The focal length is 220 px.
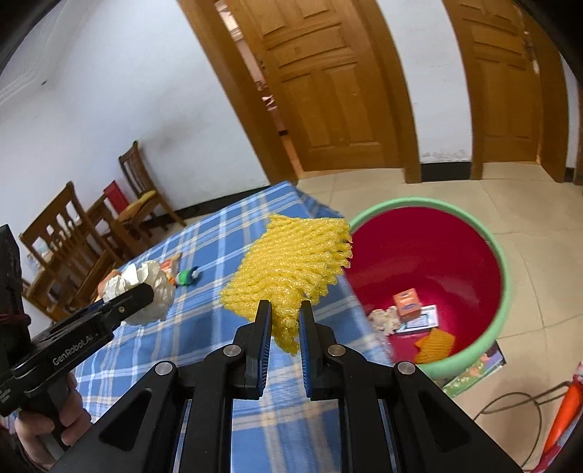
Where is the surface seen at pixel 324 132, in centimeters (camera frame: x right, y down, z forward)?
(26.4, -82.2, 141.8)

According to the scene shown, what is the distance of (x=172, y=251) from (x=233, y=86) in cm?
111.7

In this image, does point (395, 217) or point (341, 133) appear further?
point (341, 133)

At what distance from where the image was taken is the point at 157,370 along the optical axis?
6.0 cm

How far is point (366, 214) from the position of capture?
30.7 cm

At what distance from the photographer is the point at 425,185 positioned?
112.3 cm

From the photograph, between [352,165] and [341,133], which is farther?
[352,165]

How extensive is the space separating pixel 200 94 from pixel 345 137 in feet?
3.292

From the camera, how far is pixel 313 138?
1.489m

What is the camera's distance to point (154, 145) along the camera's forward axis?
145.6 cm

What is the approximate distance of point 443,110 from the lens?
0.793 metres

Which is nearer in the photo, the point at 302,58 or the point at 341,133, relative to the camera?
the point at 302,58

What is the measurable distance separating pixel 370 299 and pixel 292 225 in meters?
0.319

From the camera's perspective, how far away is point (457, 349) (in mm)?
281

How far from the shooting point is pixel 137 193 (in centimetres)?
174.3

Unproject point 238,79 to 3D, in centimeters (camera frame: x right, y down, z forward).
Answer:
(-28.2, -99.5, 102.7)

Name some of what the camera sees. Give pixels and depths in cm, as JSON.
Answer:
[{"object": "red bin", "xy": [430, 255], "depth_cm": 32.6}]

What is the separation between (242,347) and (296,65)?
1593 millimetres
